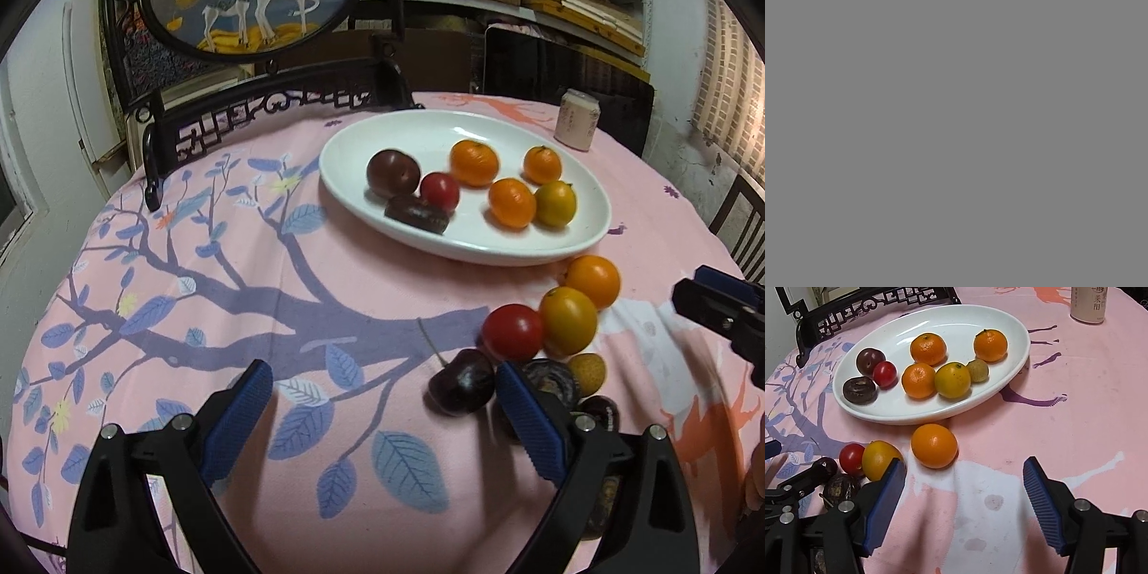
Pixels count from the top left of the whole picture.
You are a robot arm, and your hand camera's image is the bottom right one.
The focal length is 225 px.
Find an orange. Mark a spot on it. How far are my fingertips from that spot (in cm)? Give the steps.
Where the fingertips would meet: at (967, 465), depth ≈ 12.9 cm
Orange: at (934, 445), depth ≈ 17.1 cm
Forward = object depth - fingertip depth = 17.1 - 12.9 = 4.2 cm
Right of the fingertips ≈ -2.6 cm
Down from the fingertips ≈ -0.4 cm
Distance = √(forward² + right² + down²) = √(4.2² + (-2.6)² + (-0.4)²) = 5.0 cm
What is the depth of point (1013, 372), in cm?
20.6
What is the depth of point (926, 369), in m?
0.229
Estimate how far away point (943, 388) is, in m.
0.214
